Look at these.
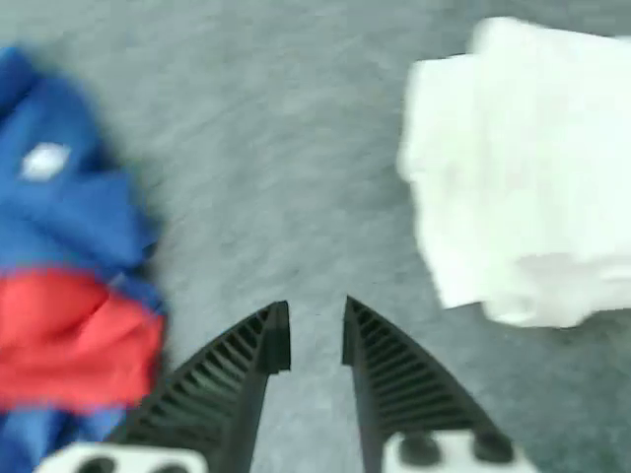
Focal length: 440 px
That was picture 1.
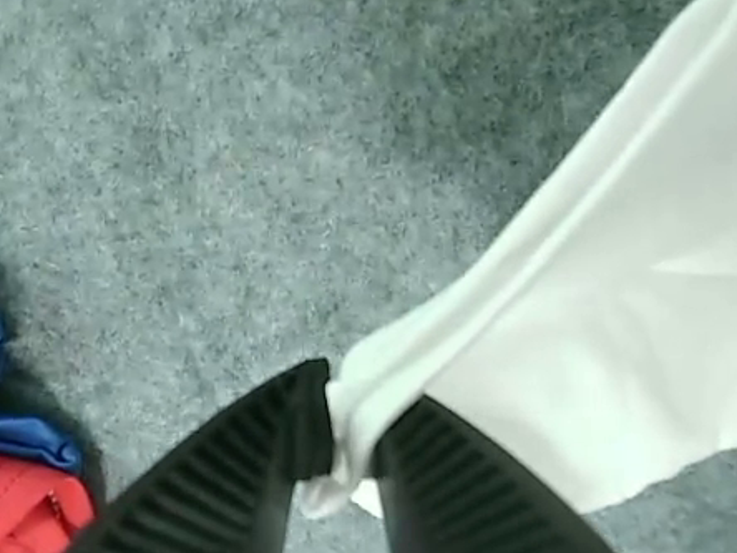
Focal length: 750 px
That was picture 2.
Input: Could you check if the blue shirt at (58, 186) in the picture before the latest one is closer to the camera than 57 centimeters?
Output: yes
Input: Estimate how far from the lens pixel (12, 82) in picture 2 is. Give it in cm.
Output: 19.5 centimeters
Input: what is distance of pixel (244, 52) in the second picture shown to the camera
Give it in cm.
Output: 18.8 centimeters
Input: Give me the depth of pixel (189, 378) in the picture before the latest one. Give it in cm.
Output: 9.7 centimeters
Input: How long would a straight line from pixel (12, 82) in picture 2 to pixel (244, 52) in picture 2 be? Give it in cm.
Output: 6.2 centimeters
